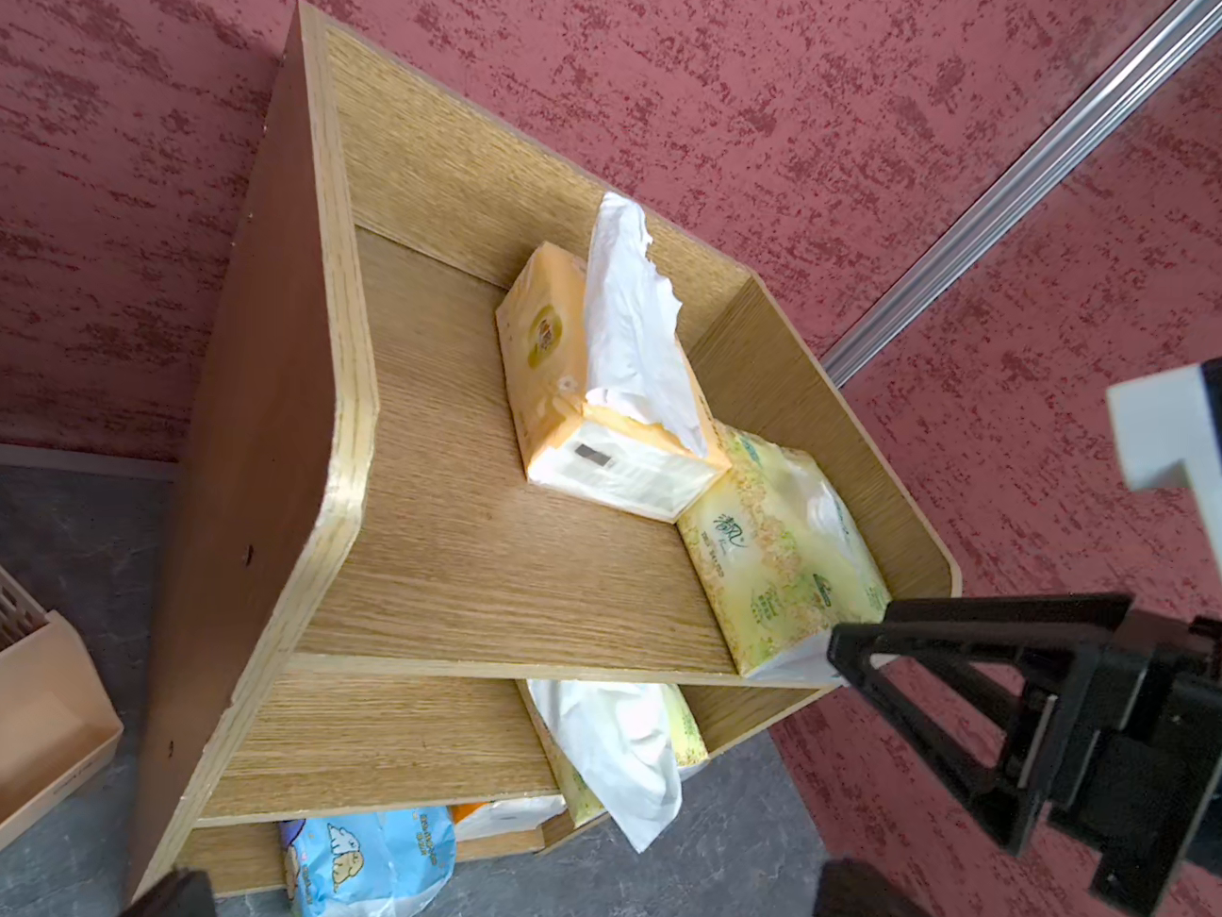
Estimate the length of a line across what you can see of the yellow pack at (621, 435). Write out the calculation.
Actual span: about 14.4 cm
Endpoints: (497, 314), (690, 502)
Span in pixels = sqrt((690 - 497)^2 + (502 - 314)^2) = 269 px
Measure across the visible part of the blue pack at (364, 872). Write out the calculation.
Actual span: about 10.9 cm
Endpoints: (287, 880), (452, 863)
Span in pixels = sqrt((452 - 287)^2 + (880 - 863)^2) = 166 px
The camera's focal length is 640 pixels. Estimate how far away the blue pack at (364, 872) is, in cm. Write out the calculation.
Distance from the camera = focal length * actual span / span in pixels = 640 * 10.9 / 166 = 42.0 cm
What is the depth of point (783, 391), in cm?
40.9
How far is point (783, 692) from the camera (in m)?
0.380
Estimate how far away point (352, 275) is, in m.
0.179
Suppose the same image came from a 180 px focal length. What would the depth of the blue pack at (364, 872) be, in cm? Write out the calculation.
Distance from the camera = focal length * actual span / span in pixels = 180 * 10.9 / 166 = 11.8 cm
